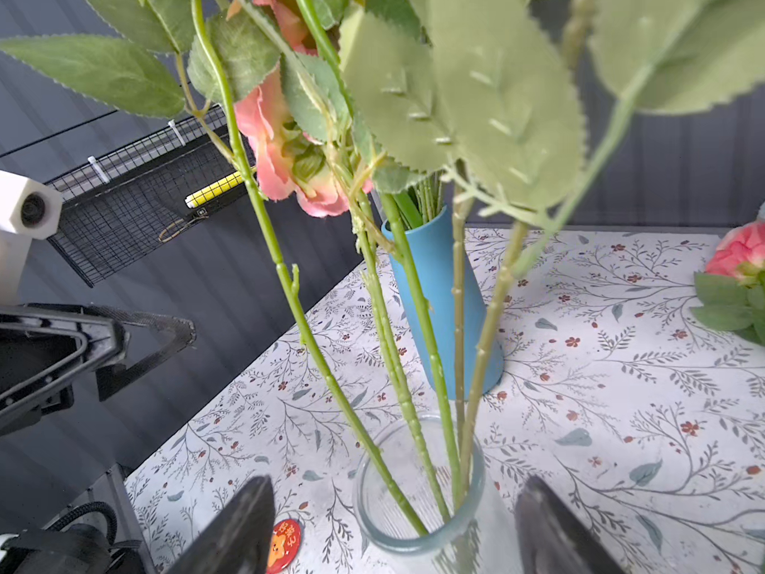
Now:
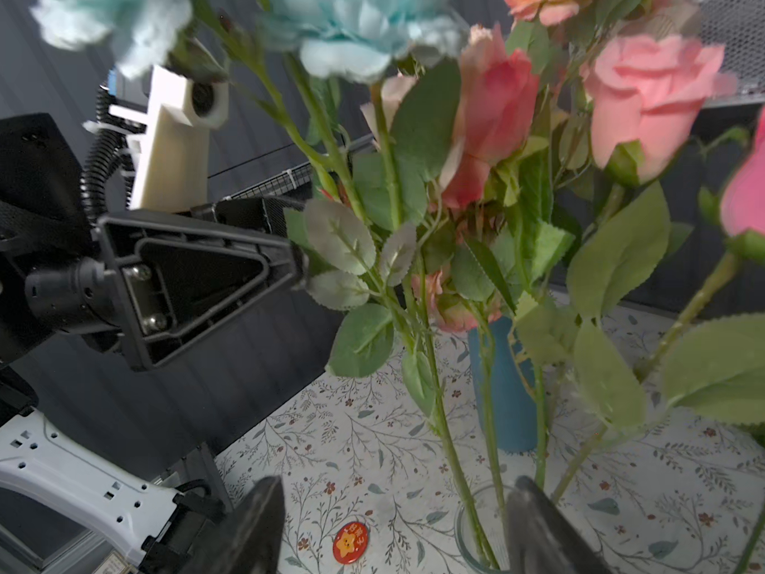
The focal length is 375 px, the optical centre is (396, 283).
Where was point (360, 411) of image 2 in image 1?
[295, 392]
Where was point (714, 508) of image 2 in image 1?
[696, 414]
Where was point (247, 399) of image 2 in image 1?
[166, 406]
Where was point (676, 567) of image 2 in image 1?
[664, 490]
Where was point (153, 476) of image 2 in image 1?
[51, 516]
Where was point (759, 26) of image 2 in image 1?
out of view
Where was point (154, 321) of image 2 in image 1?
moved
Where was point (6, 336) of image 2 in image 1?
moved
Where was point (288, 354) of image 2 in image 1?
[211, 346]
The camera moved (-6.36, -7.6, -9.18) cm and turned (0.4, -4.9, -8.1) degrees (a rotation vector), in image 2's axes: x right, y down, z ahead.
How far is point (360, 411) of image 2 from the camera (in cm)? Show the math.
Same point in image 1: (295, 392)
Lens distortion: small, but non-square pixels can throw off triangulation
Depth by eye ≈ 68.9 cm
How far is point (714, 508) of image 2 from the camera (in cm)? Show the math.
Same point in image 1: (696, 414)
Lens distortion: small, but non-square pixels can throw off triangulation
Depth by eye ≈ 40.9 cm
